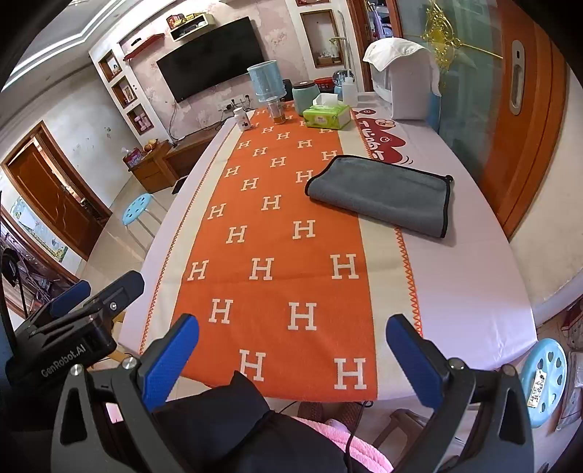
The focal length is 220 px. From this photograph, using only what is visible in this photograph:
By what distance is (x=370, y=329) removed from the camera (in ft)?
0.976

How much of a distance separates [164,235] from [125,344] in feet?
1.046

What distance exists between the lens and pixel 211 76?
1.677m

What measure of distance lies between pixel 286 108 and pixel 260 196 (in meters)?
0.641

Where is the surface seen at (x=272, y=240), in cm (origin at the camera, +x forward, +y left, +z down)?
(44.2, 4.0, -1.9)

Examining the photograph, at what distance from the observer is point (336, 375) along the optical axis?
27.2 centimetres

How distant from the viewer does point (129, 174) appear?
2889 millimetres

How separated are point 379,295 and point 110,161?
394.5cm

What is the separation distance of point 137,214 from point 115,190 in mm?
2393

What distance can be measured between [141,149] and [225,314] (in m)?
3.089

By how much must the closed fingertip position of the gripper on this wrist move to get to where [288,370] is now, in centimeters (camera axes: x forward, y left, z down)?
(16.3, 0.6, 13.9)

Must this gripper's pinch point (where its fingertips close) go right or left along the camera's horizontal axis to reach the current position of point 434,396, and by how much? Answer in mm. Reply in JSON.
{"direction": "right", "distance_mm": 54}

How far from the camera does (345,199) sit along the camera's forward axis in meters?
0.427

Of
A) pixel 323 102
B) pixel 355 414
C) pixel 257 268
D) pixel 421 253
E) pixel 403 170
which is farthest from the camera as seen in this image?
pixel 355 414

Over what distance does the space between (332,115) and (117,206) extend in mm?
3635

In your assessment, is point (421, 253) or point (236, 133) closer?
point (421, 253)

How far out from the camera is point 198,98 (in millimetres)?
1909

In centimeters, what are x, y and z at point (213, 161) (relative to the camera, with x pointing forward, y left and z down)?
(73.7, 28.9, -32.9)

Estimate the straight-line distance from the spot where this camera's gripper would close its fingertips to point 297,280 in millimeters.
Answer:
247

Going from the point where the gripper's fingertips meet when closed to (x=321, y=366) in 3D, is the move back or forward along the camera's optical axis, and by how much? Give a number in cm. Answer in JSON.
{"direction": "forward", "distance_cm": 15.5}

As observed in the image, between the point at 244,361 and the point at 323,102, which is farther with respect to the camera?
the point at 323,102

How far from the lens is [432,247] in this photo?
34.2cm

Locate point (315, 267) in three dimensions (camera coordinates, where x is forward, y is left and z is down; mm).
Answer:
(382, -39, 30)

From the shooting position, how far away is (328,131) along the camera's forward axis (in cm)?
65.6

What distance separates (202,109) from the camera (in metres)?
2.024

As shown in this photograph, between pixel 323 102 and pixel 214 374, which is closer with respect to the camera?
pixel 214 374

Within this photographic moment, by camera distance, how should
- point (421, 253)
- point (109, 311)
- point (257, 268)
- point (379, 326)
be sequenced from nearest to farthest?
point (109, 311) < point (379, 326) < point (421, 253) < point (257, 268)
